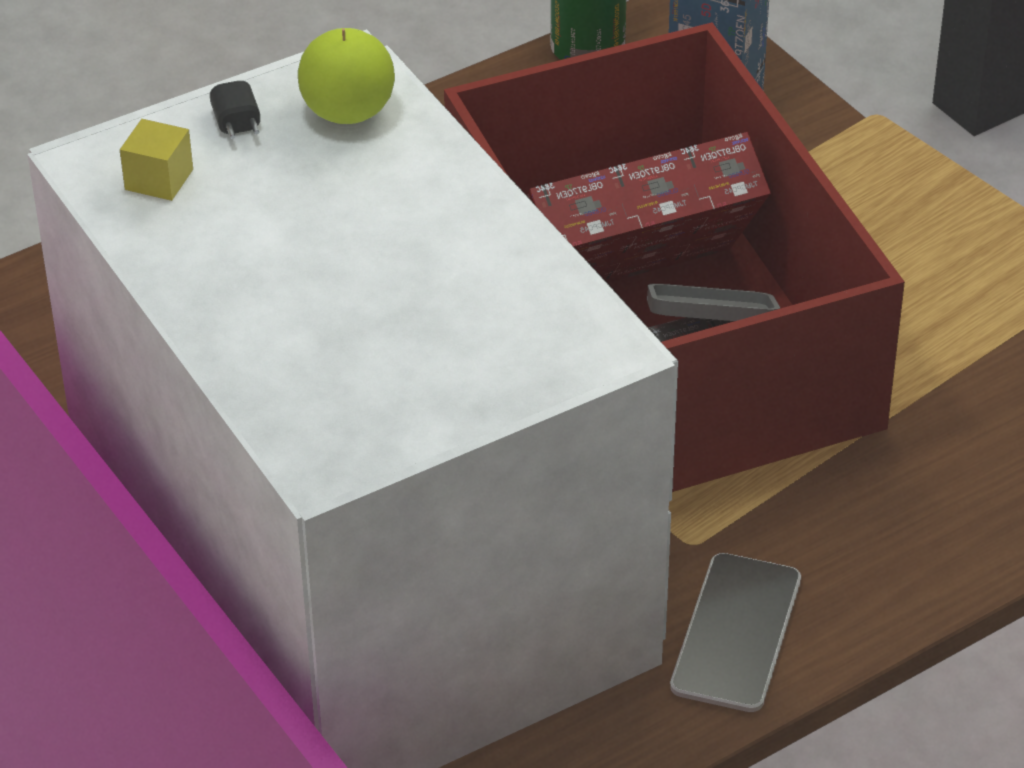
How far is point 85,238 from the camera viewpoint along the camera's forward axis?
7.179ft

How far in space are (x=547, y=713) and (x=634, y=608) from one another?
110 millimetres

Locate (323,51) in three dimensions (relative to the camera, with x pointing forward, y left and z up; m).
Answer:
(2.232, 0.145, 0.256)

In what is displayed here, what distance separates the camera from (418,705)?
2.163 metres

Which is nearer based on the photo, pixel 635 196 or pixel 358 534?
pixel 358 534

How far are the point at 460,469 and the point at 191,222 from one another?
32.4 cm

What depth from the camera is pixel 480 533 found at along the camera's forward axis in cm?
207.4

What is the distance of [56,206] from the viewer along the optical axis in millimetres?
2230

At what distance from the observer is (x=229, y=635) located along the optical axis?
2.110 meters

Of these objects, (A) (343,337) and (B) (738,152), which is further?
(B) (738,152)

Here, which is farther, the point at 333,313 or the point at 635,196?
the point at 635,196

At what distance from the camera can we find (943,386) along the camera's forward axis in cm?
252.6

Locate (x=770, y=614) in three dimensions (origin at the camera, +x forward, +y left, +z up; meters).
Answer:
(2.325, -0.208, -0.185)

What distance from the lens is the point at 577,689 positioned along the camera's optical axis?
2.259 meters

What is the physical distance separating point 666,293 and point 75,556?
55.3cm

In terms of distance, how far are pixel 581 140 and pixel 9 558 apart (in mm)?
638

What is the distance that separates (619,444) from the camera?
2095 millimetres

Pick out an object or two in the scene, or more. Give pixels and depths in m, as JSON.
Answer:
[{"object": "tray", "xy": [708, 302], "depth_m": 2.477}, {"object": "phone", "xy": [736, 632], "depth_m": 2.312}]
